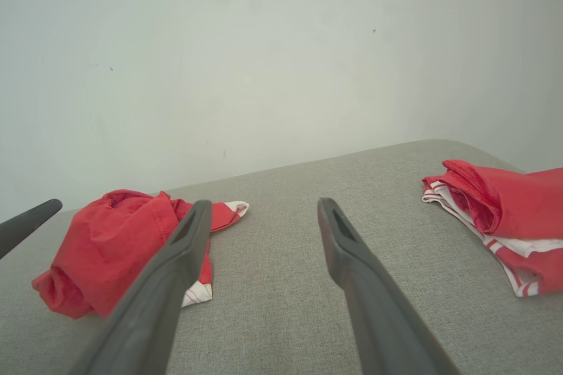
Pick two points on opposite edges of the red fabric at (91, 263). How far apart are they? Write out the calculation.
Physical size: about 13.9 cm
Edge pixels: (55, 311), (146, 194)
Apparent size = sqrt((146 - 55)^2 + (311 - 194)^2) = 148 px
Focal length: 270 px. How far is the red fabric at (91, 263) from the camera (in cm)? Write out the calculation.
Distance from the camera = focal length * physical size / apparent size = 270 * 13.9 / 148 = 25.4 cm
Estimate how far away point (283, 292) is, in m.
0.254
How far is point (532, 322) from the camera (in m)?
0.194
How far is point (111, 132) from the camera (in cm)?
63.5
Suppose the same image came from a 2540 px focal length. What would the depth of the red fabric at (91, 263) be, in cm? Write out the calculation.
Distance from the camera = focal length * physical size / apparent size = 2540 * 13.9 / 148 = 238.6 cm
